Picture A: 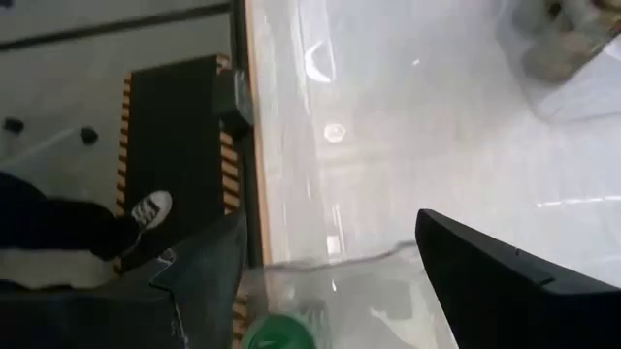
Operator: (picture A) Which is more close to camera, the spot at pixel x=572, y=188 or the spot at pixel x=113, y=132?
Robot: It's the spot at pixel x=572, y=188.
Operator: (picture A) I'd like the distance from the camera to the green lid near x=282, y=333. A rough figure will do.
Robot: It's roughly 18 centimetres from the lens.
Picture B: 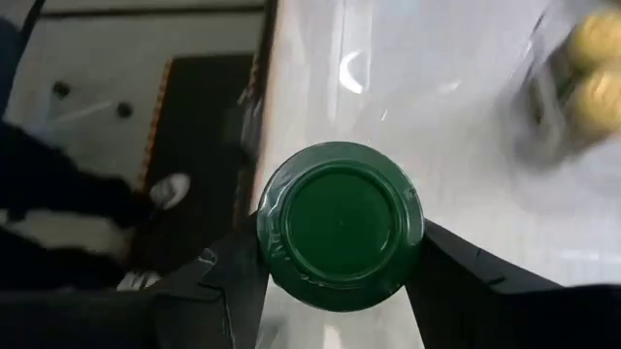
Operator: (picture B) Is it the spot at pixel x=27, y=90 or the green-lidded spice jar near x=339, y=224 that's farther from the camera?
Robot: The spot at pixel x=27, y=90 is farther.
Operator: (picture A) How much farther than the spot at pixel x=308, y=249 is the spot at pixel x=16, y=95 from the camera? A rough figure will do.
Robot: The gap is 121 centimetres.
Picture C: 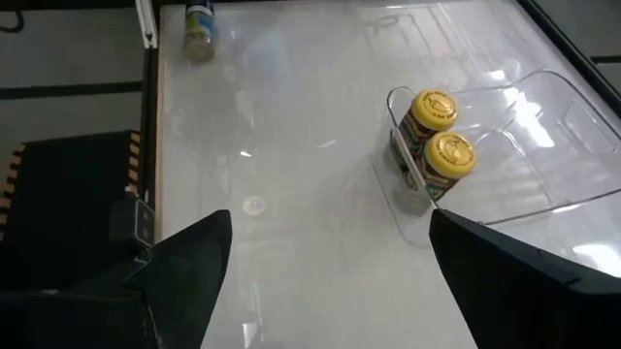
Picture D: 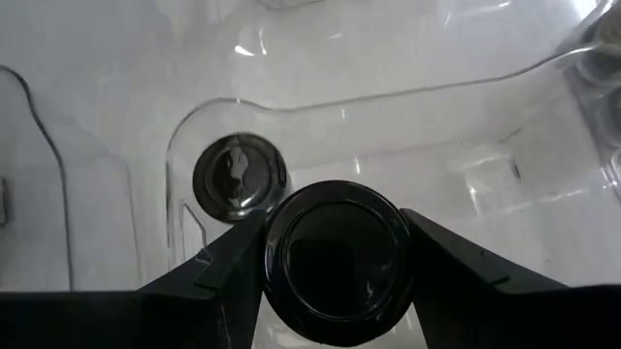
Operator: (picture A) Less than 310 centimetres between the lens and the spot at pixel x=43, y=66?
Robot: yes
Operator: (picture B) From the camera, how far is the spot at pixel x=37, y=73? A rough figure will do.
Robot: I'd say 162 centimetres.
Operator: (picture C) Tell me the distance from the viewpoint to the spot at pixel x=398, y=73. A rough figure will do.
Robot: It's roughly 53 centimetres from the lens.
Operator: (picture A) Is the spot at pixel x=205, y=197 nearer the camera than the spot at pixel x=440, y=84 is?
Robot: no
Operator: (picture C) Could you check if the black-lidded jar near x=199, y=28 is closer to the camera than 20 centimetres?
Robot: no
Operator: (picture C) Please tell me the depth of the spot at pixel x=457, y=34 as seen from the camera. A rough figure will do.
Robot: It's about 60 centimetres away.
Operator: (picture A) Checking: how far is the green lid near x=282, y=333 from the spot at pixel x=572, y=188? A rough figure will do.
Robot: I get 28 centimetres.
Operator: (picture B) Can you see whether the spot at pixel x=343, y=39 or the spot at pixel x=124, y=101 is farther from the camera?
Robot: The spot at pixel x=124, y=101, I'd say.
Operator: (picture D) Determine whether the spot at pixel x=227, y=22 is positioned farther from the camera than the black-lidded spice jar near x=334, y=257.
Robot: yes
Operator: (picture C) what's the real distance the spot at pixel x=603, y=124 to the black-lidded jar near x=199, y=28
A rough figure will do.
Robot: About 66 centimetres apart.
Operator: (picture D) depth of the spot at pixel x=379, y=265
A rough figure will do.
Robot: Close to 9 centimetres.
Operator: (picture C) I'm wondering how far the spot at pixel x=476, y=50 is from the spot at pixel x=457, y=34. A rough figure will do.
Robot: About 5 centimetres, straight-line.
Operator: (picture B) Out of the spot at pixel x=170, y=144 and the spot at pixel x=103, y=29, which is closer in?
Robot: The spot at pixel x=170, y=144, it seems.
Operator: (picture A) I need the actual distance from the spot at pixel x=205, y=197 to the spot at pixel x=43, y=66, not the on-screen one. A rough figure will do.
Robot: Approximately 116 centimetres.
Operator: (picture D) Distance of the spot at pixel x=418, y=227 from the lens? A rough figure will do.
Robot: Roughly 9 centimetres from the viewpoint.
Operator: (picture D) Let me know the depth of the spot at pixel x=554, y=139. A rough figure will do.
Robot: Roughly 27 centimetres.
